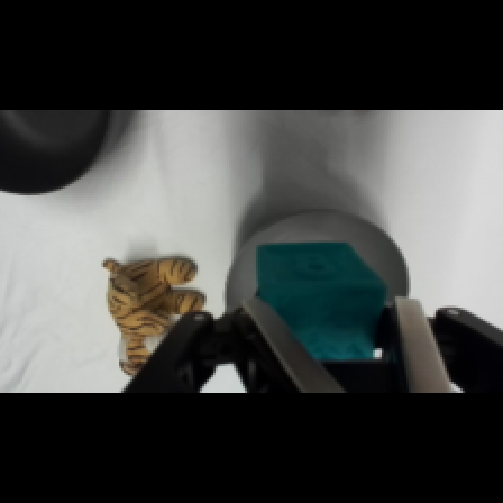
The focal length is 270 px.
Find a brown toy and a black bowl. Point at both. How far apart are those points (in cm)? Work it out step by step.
Brown toy: at (144, 315), depth ≈ 27.7 cm
Black bowl: at (41, 151), depth ≈ 27.0 cm
Offset across the image ≈ 19.3 cm
Depth offset = 27.7 − 27.0 = 0.7 cm
Distance = √(offset across the image² + depth offset²) = √(19.3² + 0.7²) = 19.3 cm
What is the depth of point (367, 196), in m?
0.283
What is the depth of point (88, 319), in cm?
34.7
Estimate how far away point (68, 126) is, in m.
0.265
